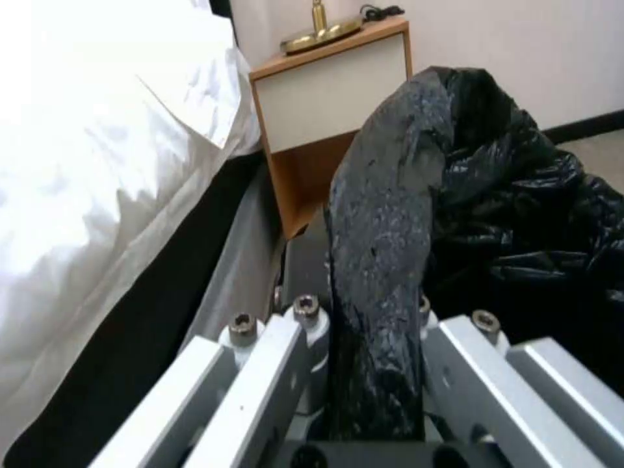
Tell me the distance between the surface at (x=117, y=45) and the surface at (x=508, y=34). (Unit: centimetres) 108.7
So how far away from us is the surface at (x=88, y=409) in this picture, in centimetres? 35.0
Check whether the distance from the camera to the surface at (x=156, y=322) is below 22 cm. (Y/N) N
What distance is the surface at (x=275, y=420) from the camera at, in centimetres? 7.3
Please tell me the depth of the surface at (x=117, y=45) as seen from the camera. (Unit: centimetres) 48.0
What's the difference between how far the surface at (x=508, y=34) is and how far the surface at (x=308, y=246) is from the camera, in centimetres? 87.4
